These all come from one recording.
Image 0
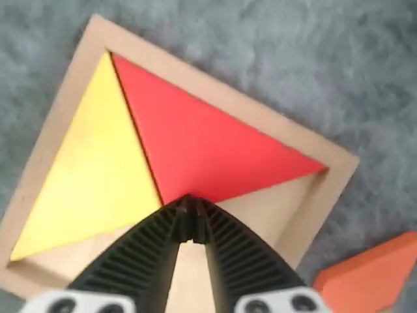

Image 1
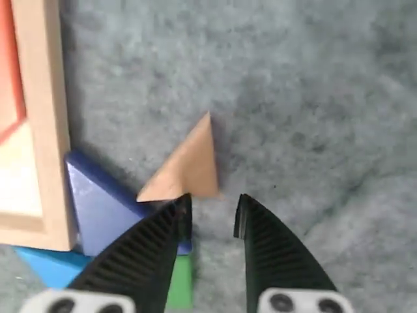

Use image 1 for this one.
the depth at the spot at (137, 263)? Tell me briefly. It's roughly 8.8cm from the lens.
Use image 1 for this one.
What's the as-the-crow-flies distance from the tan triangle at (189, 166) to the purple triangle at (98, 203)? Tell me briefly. Approximately 4.4cm.
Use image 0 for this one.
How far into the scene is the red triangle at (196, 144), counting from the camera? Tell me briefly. That's 12.3cm.
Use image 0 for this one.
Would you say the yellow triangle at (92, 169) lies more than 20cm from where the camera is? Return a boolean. false
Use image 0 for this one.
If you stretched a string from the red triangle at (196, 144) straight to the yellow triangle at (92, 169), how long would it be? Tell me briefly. Close to 4.5cm.
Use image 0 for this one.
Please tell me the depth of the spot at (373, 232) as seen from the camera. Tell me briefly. The depth is 13.9cm.
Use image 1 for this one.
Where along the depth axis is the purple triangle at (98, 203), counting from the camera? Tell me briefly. It's 12.8cm away.
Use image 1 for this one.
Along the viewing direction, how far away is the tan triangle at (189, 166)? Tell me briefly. That's 12.1cm.
